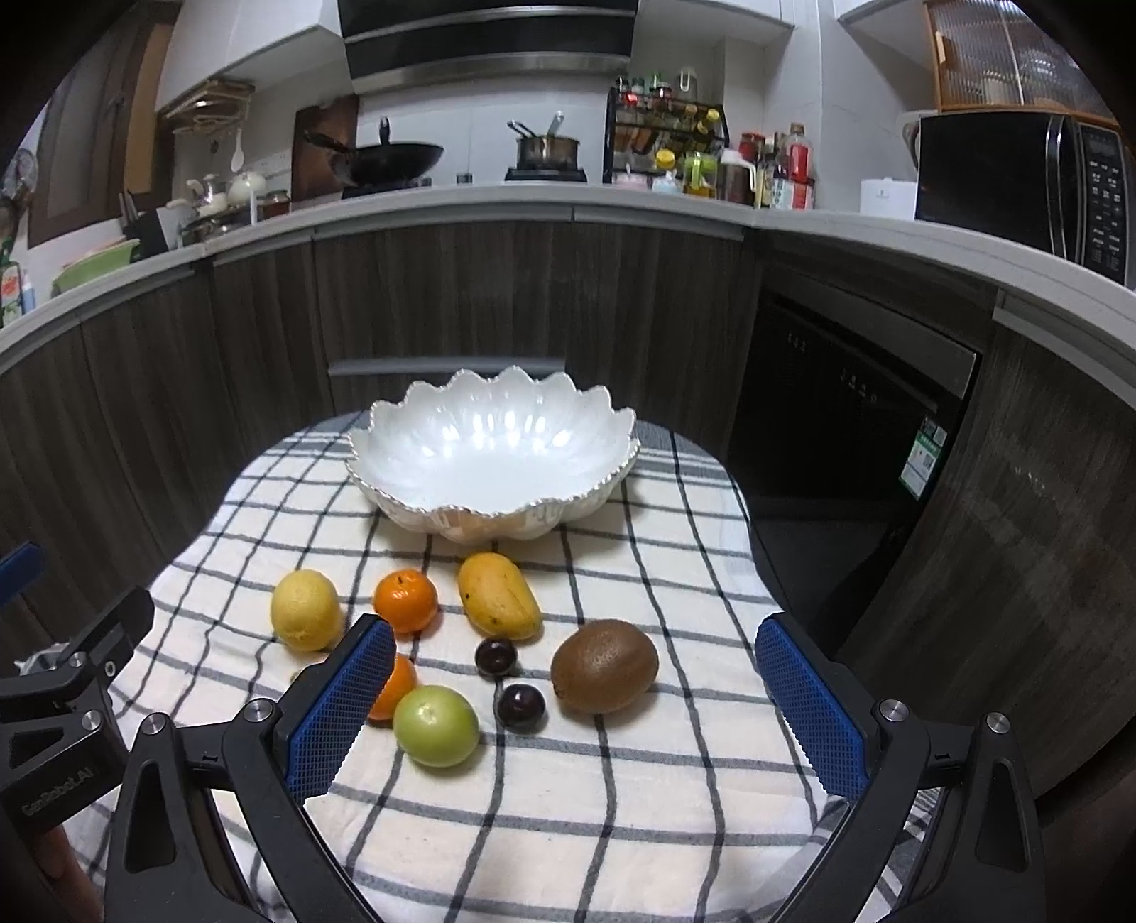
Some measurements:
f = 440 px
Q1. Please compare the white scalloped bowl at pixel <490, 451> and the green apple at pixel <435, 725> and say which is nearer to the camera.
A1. Going with the green apple.

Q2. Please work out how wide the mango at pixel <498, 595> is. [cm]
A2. It measures about 4.7 centimetres.

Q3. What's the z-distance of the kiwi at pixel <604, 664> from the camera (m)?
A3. Maybe 0.223 metres.

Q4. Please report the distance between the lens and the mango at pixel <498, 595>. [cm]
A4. Estimated at 28.2 centimetres.

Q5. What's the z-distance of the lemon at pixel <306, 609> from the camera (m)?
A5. Approximately 0.235 metres.

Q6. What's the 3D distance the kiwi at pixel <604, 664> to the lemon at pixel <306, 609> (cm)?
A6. Somewhere around 18.9 centimetres.

